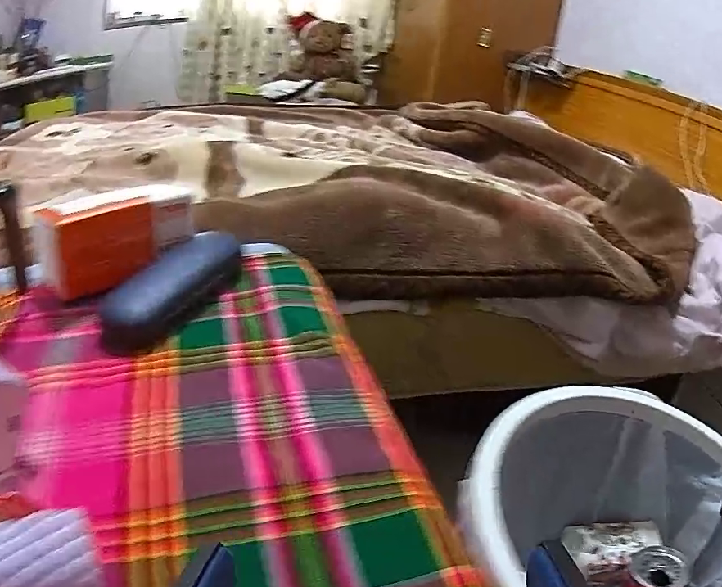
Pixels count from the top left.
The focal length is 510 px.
[request] Is there a bed in this image?
[reply] yes
[request] Locate a dark case with one point.
[reply] [169, 287]
[request] I'm trying to tell which is farther from the camera, the spot at [125, 297] or the plaid cloth at [268, 496].
[reply] spot at [125, 297]
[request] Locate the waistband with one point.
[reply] not in the image
